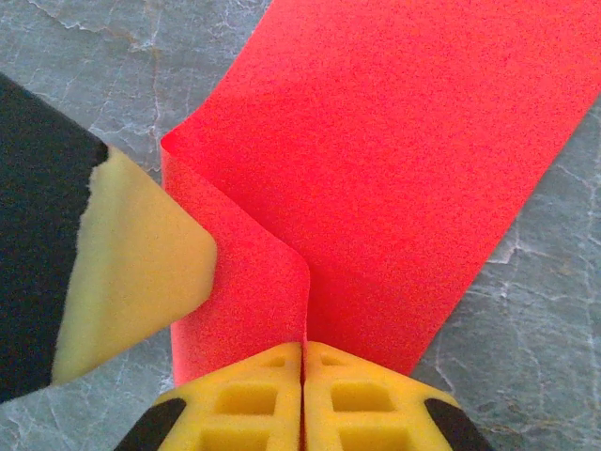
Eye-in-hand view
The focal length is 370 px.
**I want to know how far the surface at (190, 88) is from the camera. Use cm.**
12.7cm

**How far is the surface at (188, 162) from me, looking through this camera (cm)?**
11.8cm

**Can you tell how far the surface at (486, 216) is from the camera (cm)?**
8.8cm

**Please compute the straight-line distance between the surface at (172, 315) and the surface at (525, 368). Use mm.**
77mm

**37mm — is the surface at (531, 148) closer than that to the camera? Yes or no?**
No

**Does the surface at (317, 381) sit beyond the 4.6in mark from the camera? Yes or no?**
No

